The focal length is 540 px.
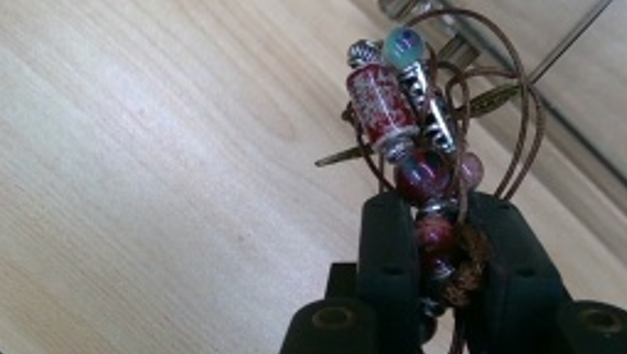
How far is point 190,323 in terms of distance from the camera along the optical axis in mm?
201

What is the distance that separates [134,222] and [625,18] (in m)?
0.185

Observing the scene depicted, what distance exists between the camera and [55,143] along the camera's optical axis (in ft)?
0.673

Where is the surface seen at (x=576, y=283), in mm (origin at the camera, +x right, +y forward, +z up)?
(94, 178, -38)

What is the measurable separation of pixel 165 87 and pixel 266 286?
0.078m

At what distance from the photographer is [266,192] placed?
0.194 m

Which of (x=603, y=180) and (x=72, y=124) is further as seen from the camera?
(x=72, y=124)

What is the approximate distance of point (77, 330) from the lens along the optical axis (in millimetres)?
208

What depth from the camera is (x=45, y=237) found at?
0.208 m

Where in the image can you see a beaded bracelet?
(426, 131)

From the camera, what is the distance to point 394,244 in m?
0.084

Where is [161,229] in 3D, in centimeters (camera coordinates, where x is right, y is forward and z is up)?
(-5.4, 20.1, -1.9)

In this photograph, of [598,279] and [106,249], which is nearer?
[598,279]

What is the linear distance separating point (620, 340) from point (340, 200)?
0.434 feet

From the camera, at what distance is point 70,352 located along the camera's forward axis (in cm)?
20.9

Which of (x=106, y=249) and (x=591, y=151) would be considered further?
(x=106, y=249)

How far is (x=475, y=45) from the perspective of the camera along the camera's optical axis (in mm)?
164

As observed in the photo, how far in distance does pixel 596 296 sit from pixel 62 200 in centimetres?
19.5
